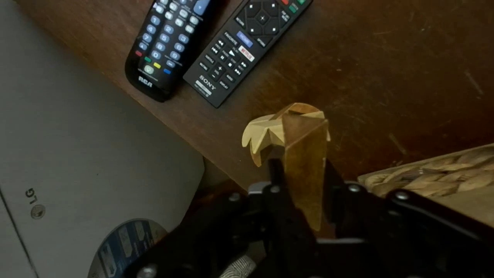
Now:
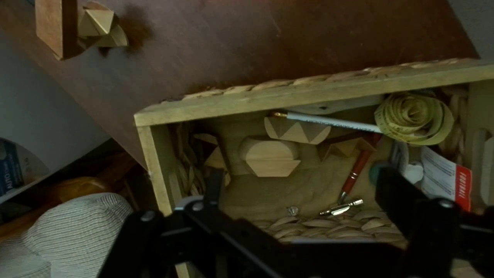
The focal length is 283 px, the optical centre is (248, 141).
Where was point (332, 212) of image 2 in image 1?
out of view
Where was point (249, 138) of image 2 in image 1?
hidden
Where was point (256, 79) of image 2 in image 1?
[456, 150]
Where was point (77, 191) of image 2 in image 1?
hidden
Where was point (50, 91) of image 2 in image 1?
[160, 157]
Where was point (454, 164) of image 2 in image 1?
out of view
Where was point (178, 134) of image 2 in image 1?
hidden
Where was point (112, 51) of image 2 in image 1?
hidden
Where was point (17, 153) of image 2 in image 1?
[148, 229]
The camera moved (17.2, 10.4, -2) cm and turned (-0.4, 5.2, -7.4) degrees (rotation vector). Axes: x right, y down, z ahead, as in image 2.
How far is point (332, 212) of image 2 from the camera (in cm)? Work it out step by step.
Match in image 1: out of view, so can't triangulate
Estimated depth ≈ 36.1 cm
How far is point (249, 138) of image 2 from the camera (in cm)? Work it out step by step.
Match in image 1: hidden, so can't triangulate
Estimated depth ≈ 33.5 cm
